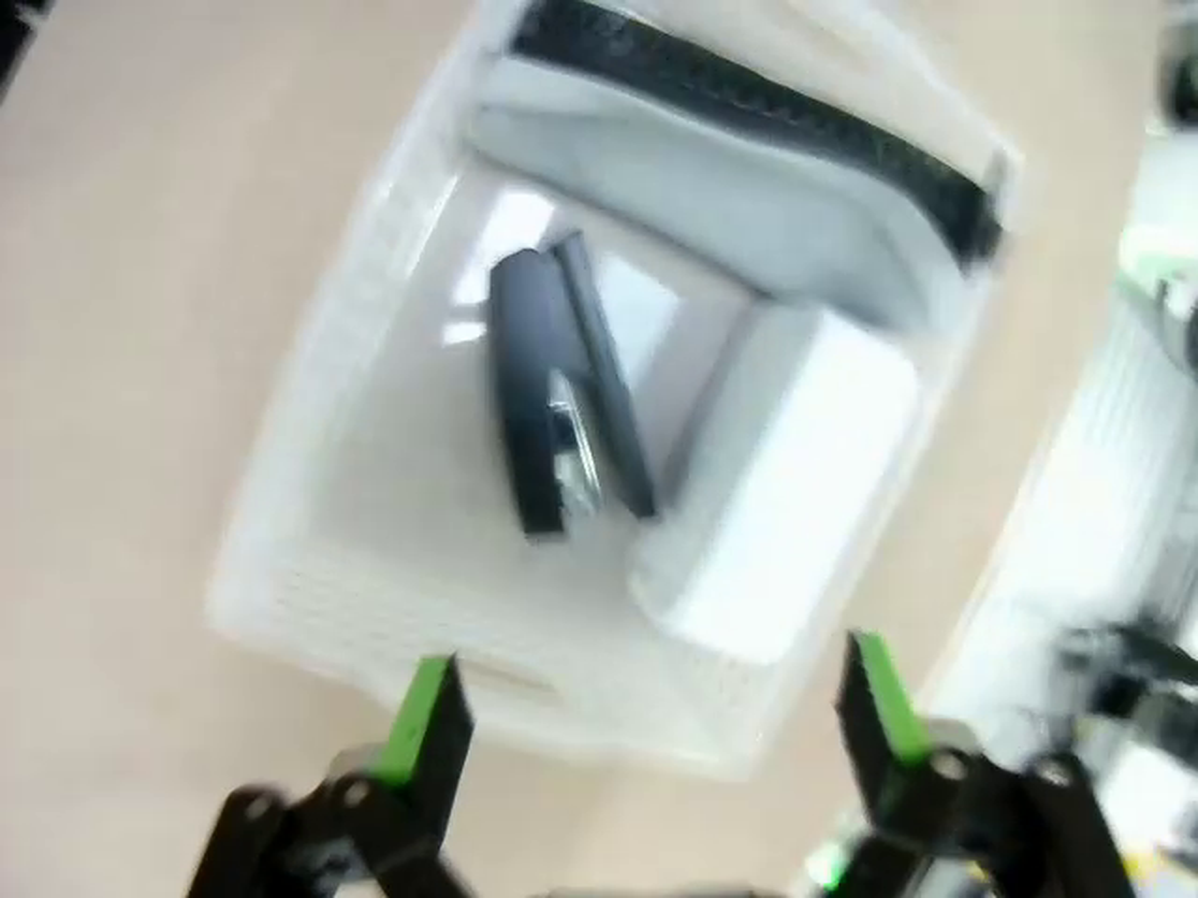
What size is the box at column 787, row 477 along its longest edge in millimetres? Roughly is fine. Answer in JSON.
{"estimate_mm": 129}
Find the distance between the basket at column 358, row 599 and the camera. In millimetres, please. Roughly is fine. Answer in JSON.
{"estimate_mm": 255}
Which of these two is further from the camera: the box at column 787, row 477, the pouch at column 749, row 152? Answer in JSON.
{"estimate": "box"}
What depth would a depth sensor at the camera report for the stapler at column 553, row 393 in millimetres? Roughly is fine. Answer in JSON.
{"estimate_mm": 250}
